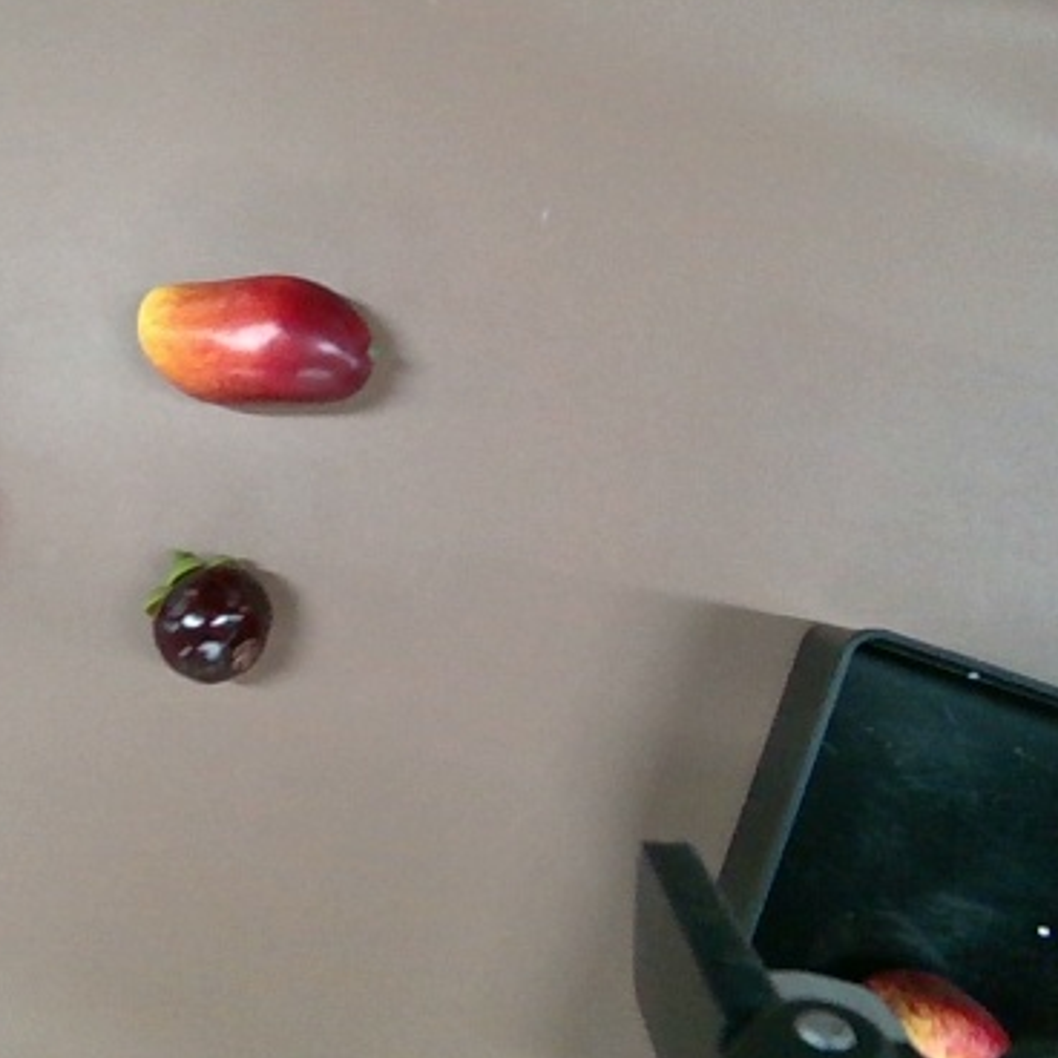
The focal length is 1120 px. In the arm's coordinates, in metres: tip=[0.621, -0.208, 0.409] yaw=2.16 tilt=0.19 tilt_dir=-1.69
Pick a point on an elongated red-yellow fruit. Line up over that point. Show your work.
Elongated red-yellow fruit: pixel (263, 337)
Where the gripper would land: (476, 625)
Offset right in the image ≈ -0.094 m
Offset up in the image ≈ 0.142 m
Image right, in the arm's axes = (cos(yaw), sin(yaw)) = (cos(2.16), sin(2.16)) = (-0.556, 0.831)
Image up, in the arm's axes = (-sin(yaw), cos(yaw)) = (-0.831, -0.556)
Move = offset right * image right + offset up * image up = -0.094 * (-0.556, 0.831) + 0.142 * (-0.831, -0.556) = (-0.066, -0.157) m
Goal = tip + move = (0.621, -0.208) + (-0.066, -0.157) = (0.555, -0.365) m
Length of the move = sqrt((-0.066)^2 + (-0.157)^2) = 0.170 m
Lined up before the move (within 0.02 m)? 0.170 >= 0.02, so no
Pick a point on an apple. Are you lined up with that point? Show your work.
Apple: pixel (953, 1027)
Where the gripper would land: (476, 625)
Offset right in the image ≈ 0.208 m
Offset up in the image ≈ -0.171 m
Image right, in the arm's axes = (cos(yaw), sin(yaw)) = (cos(2.16), sin(2.16)) = (-0.556, 0.831)
Image up, in the arm's axes = (-sin(yaw), cos(yaw)) = (-0.831, -0.556)
Move = offset right * image right + offset up * image up = 0.208 * (-0.556, 0.831) + (-0.171) * (-0.831, -0.556) = (0.026, 0.268) m
Goal = tip + move = (0.621, -0.208) + (0.026, 0.268) = (0.647, 0.060) m
Length of the move = sqrt(0.026^2 + 0.268^2) = 0.269 m
Lined up (within 0.02 m)? 0.269 >= 0.02, so no
